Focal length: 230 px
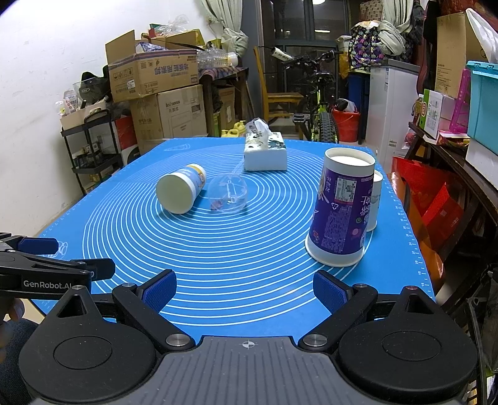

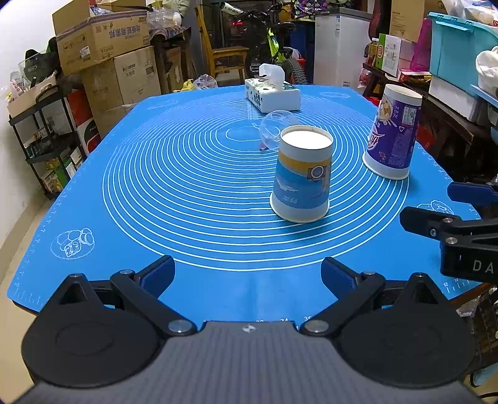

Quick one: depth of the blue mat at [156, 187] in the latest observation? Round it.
The blue mat at [156, 187] in the latest observation appears at a camera distance of 11 inches.

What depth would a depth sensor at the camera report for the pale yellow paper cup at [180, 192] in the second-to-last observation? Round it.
From the lens, the pale yellow paper cup at [180, 192] in the second-to-last observation is about 14 inches away.

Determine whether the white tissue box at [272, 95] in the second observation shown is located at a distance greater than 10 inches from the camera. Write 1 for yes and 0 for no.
1

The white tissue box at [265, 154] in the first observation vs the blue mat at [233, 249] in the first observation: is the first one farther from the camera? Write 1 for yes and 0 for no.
1

